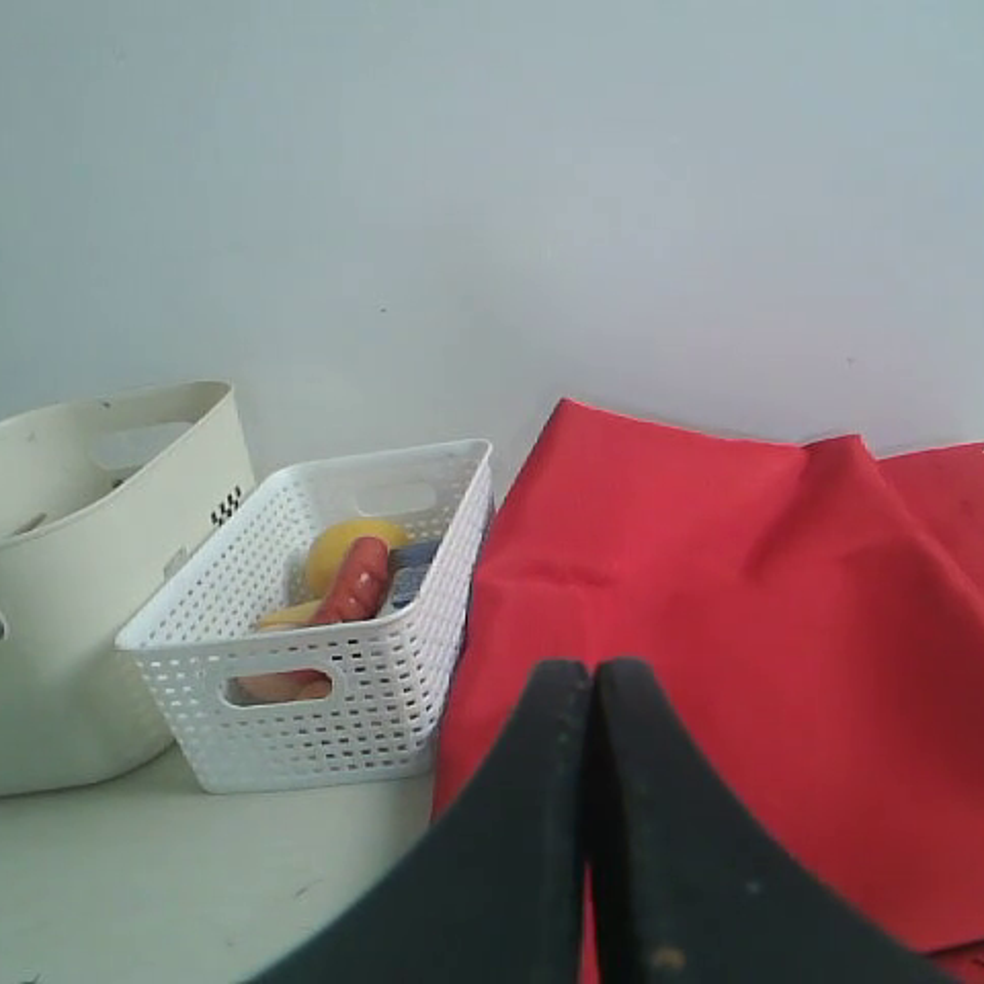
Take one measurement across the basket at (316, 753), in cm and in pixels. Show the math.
Real size ≈ 16.0 cm
Opposite edges: (120, 646), (466, 604)
Apparent size = √((466 - 120)² + (646 - 604)²) = 349 px
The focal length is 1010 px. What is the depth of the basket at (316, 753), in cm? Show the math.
Depth = focal length × real size / apparent size = 1010 × 16.0 / 349 = 46.3 cm
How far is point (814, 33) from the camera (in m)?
0.59
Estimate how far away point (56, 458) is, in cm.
68.1
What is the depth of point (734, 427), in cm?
69.2
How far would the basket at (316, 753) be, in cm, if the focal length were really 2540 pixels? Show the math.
Depth = focal length × real size / apparent size = 2540 × 16.0 / 349 = 116.4 cm
